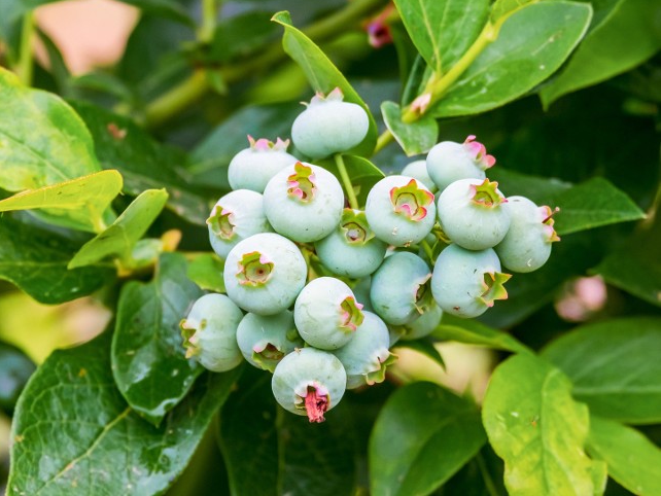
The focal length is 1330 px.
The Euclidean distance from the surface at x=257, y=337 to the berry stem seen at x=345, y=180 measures 2.9 cm.
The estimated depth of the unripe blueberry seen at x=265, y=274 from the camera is 19.2 cm.
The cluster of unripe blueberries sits 19.6 cm from the camera.
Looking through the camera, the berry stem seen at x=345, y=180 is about 20.8 cm away.
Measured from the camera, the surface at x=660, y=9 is 25.6 cm away.
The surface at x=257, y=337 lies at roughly 19.8 cm from the camera.
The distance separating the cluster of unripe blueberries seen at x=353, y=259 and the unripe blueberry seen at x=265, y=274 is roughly 1.4 cm.
